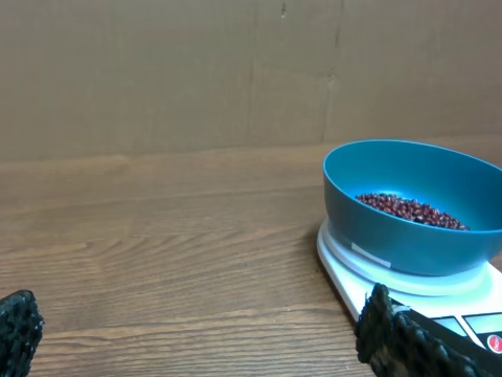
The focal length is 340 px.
depth of the blue bowl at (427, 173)
In cm, please. Leave out the unit.
36.9
depth of the white scale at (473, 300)
In cm, please. Leave out the unit.
28.6
Identify whether the white scale is left or right of the gripper in the image.
right
